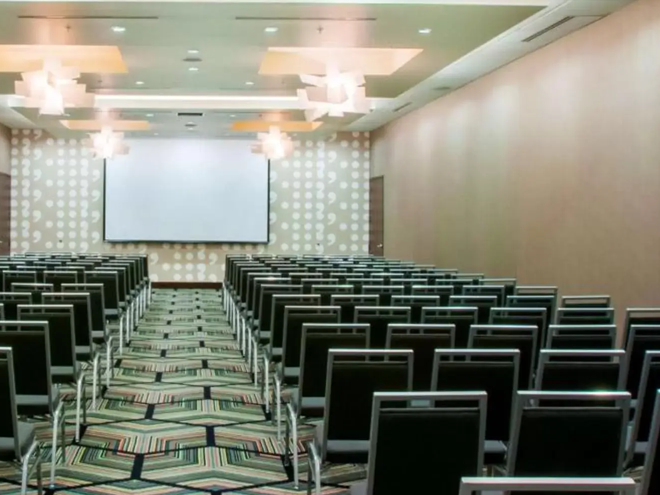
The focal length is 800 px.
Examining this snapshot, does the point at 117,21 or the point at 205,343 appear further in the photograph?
the point at 205,343

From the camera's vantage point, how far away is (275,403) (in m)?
6.48

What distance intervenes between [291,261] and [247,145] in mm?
6372

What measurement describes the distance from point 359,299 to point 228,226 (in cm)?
1260

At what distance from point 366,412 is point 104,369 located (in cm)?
436

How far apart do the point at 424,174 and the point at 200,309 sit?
203 inches

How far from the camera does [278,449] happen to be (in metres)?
5.28

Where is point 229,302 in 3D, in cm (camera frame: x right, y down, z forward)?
(-156, 84, 1218)

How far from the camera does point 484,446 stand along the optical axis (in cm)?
307

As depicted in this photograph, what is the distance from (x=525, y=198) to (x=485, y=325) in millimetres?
6813

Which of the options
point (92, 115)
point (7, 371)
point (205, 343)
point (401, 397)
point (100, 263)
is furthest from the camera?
point (92, 115)

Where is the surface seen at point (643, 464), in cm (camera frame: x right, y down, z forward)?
(123, 87, 359)

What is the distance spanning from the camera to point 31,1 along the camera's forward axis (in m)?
7.11

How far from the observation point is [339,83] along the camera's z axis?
9.79 metres

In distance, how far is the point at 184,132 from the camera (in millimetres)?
17906

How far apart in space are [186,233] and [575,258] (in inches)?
428

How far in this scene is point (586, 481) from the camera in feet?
6.21

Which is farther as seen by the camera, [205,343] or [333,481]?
[205,343]

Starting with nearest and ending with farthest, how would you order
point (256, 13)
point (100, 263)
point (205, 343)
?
point (256, 13), point (205, 343), point (100, 263)

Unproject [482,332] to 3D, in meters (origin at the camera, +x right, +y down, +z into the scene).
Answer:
(0.89, 0.50, 5.16)

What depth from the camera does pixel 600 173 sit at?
9507 mm

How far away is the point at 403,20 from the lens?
8383 mm

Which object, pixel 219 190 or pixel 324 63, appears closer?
pixel 324 63
